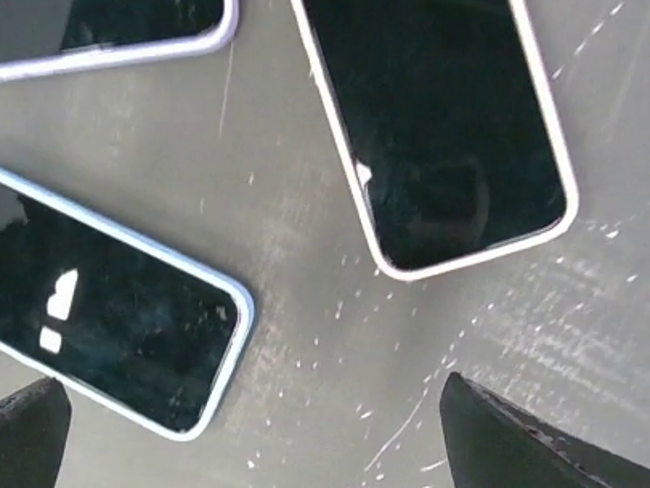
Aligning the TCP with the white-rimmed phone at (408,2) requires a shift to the right.
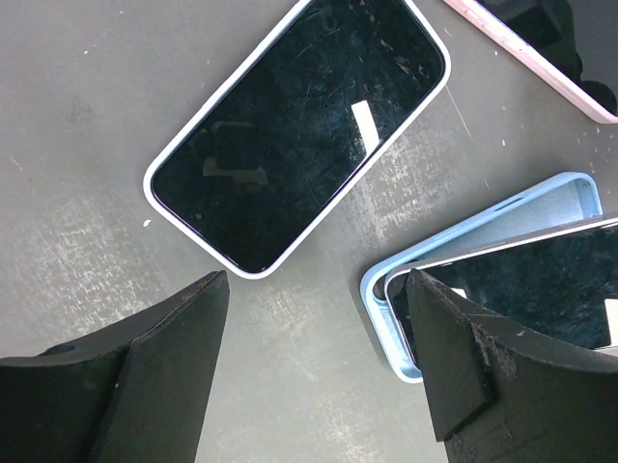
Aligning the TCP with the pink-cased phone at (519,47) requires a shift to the right.
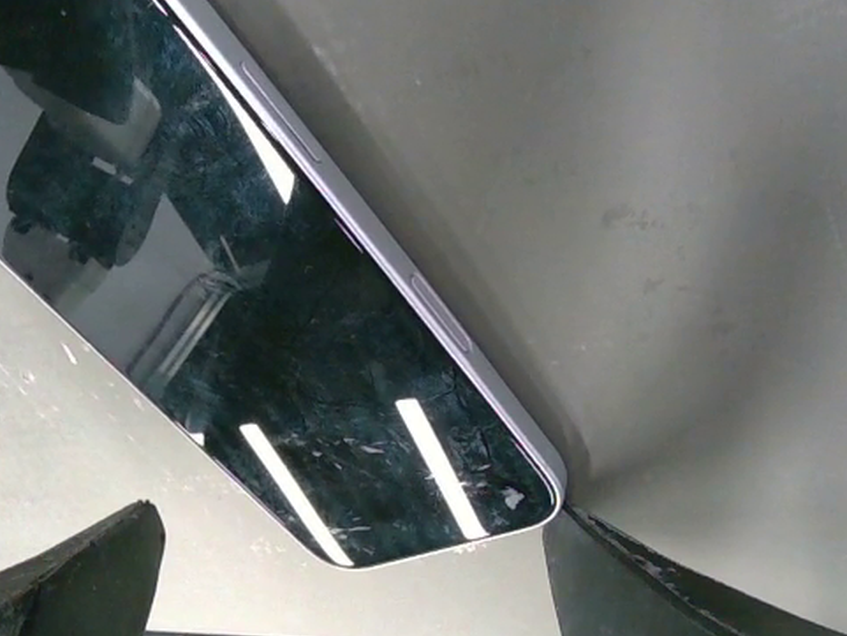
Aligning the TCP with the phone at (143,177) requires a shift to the left.
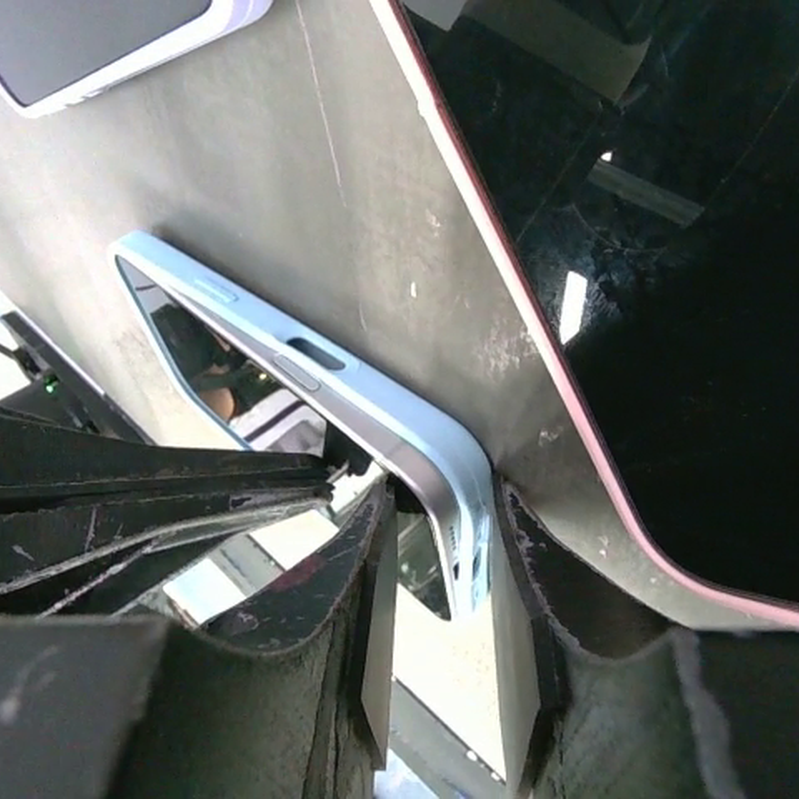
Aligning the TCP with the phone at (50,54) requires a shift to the left.
